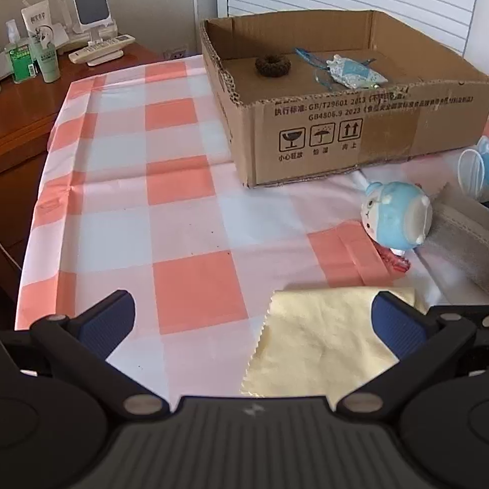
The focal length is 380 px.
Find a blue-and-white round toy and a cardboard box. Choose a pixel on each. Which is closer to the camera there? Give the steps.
Blue-and-white round toy: pixel (395, 211), depth ≈ 22.9 cm
Cardboard box: pixel (289, 128), depth ≈ 26.4 cm
Comparison: 22.9 < 26.4
Closer to the camera: blue-and-white round toy
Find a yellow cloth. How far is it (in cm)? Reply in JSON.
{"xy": [320, 343], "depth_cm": 20.5}
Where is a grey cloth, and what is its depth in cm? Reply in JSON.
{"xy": [467, 234], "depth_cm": 23.5}
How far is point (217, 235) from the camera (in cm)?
26.8
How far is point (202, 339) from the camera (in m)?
0.209
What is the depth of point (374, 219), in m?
0.240
